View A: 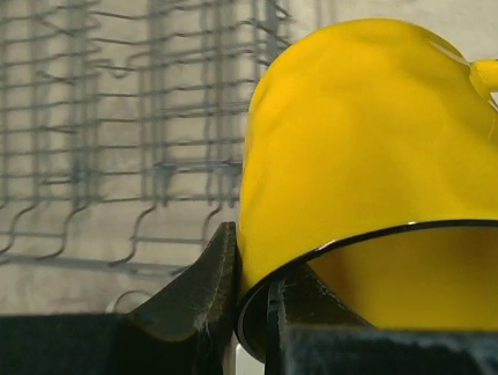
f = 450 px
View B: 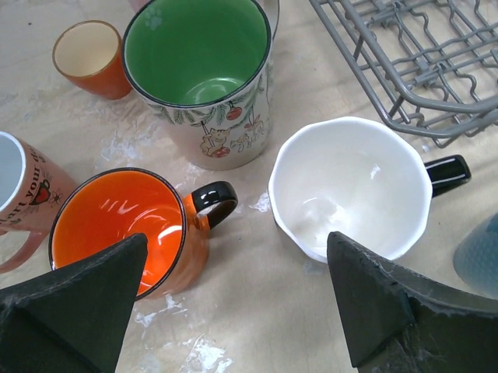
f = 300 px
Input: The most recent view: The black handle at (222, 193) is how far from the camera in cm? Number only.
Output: 20.6
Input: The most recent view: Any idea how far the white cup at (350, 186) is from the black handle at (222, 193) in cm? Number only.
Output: 8.5
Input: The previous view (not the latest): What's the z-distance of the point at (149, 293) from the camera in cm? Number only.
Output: 51.9
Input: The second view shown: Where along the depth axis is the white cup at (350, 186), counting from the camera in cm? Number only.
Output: 19.5
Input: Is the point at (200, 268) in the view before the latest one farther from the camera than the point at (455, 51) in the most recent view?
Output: Nope
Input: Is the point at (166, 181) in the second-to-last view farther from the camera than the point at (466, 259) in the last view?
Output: Yep
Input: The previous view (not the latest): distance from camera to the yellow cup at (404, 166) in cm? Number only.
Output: 9.5
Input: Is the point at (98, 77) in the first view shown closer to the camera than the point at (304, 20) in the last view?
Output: Nope
